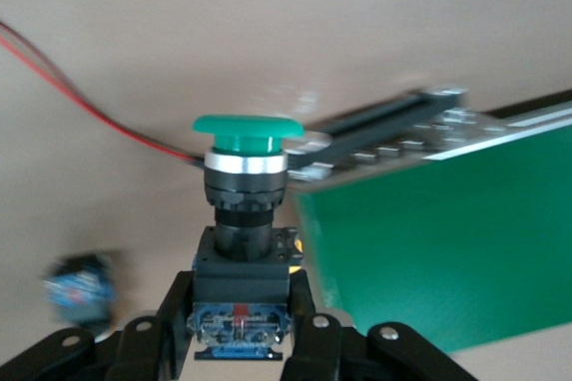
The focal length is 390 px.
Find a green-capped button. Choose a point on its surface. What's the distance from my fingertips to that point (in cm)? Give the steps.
Where the fingertips would meet: at (242, 292), depth ~ 16.4 cm
Green-capped button: at (247, 136), depth ~ 12.1 cm
Ahead = object depth - fingertip depth = 12.1 - 16.4 = -4.3 cm
Right of the fingertips ~ 0.4 cm
Down from the fingertips ~ -6.5 cm
Distance = sqrt(ahead**2 + right**2 + down**2) = sqrt((-4.3)**2 + 0.4**2 + (-6.5)**2) = 7.8 cm
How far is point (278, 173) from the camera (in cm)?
12.6
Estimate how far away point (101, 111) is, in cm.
26.3
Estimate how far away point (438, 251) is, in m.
0.24
